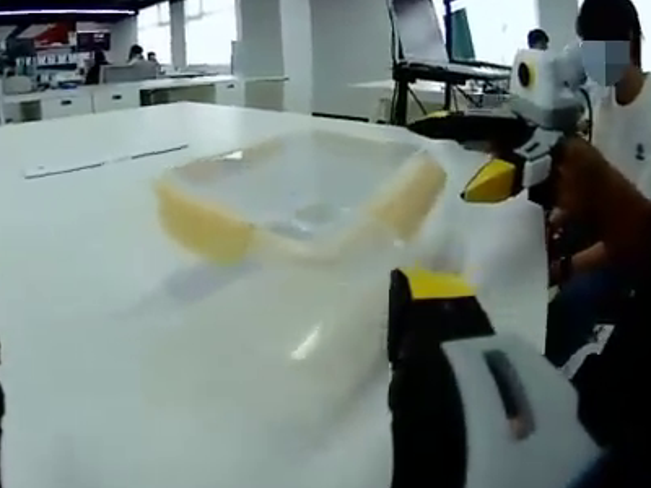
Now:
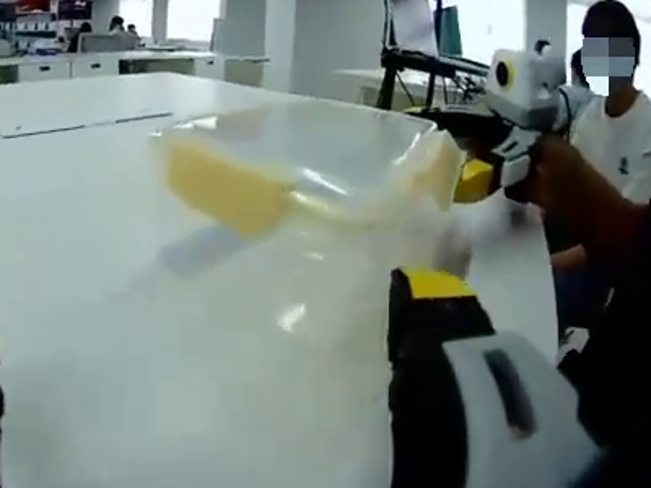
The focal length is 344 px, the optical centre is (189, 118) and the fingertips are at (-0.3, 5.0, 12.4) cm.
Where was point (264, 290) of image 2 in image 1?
[262, 315]
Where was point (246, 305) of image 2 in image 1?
[245, 329]
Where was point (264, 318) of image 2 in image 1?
[261, 340]
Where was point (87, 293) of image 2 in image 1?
[95, 318]
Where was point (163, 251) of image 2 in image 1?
[164, 279]
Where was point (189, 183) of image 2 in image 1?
[181, 222]
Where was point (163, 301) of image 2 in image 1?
[163, 328]
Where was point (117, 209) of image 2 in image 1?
[130, 242]
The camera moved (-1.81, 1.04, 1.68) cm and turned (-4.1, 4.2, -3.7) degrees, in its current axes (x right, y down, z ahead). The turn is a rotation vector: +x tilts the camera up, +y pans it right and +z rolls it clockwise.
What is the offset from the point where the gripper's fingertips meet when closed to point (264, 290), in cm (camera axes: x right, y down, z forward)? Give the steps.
Same point in image 1: (262, 315)
Lens distortion: noticeable, but triangulation still works here
Corrected for the turn = (262, 315) rotated by (4.1, -4.2, 3.7) degrees = (222, 285)
Shift in x = 222 - 264 = -42 px
Pixels from centre = 222 - 189 = 33 px
Depth = (focal length × move right - pixels from centre × move ahead) / shift = (344 × (-1.81) - 33 × 1.68) / (-42) = (-622.64 - 55.44) / (-42) = -678.08 / (-42) = 16.1 cm
Right of the camera ≈ 3.9 cm
Down from the camera ≈ 9.0 cm
From the fingertips = (right, down, depth) - fingertips = (3.9, 9.0, 16.1) - (-0.3, 5.0, 12.4) = (4.2, 4.0, 3.7) cm
Between the fingers? no
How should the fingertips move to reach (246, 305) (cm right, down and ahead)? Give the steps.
Same point in image 1: (245, 329)
Lens distortion: noticeable, but triangulation still works here
Corrected for the turn = (245, 329) rotated by (4.1, -4.2, 3.7) degrees = (205, 297)
Shift in x = 205 - 246 = -41 px
Pixels from centre = 205 - 189 = 16 px
Depth = (focal length × move right - pixels from centre × move ahead) / shift = (344 × (-1.81) - 16 × 1.68) / (-41) = (-622.64 - 26.88) / (-41) = -649.52 / (-41) = 15.8 cm
Right of the camera ≈ 3.0 cm
Down from the camera ≈ 9.6 cm
From the fingertips = (right, down, depth) - fingertips = (3.0, 9.6, 15.8) - (-0.3, 5.0, 12.4) = (3.3, 4.6, 3.4) cm
Between the fingers? no
